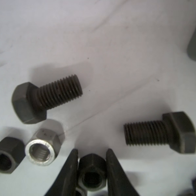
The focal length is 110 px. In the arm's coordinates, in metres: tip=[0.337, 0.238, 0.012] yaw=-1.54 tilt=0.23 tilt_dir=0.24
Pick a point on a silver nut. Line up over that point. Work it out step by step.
Silver nut: pixel (43, 147)
Spot straight below the gripper: (91, 157)
Offset right in the image ~ -0.040 m
Offset up in the image ~ 0.010 m
Image right, in the arm's axes = (cos(yaw), sin(yaw)) = (cos(-1.54), sin(-1.54)) = (0.031, -1.000)
Image up, in the arm's axes = (-sin(yaw), cos(yaw)) = (1.000, 0.031)
Move = offset right * image right + offset up * image up = -0.040 * (0.031, -1.000) + 0.010 * (1.000, 0.031) = (0.009, 0.040) m
Goal = tip + move = (0.337, 0.238) + (0.009, 0.040) = (0.346, 0.278) m
Length of the move = sqrt(0.009**2 + 0.040**2) = 0.041 m
Lined up already (within 0.02 m)? 0.041 >= 0.02, so no
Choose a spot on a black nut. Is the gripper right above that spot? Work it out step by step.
Black nut: pixel (92, 174)
Spot straight below the gripper: (91, 157)
Offset right in the image ~ 0.001 m
Offset up in the image ~ -0.007 m
Image right, in the arm's axes = (cos(yaw), sin(yaw)) = (cos(-1.54), sin(-1.54)) = (0.031, -1.000)
Image up, in the arm's axes = (-sin(yaw), cos(yaw)) = (1.000, 0.031)
Move = offset right * image right + offset up * image up = 0.001 * (0.031, -1.000) + (-0.007) * (1.000, 0.031) = (-0.007, -0.001) m
Goal = tip + move = (0.337, 0.238) + (-0.007, -0.001) = (0.330, 0.237) m
Length of the move = sqrt((-0.007)**2 + (-0.001)**2) = 0.007 m
Lined up (within 0.02 m)? 0.007 < 0.02, so yes
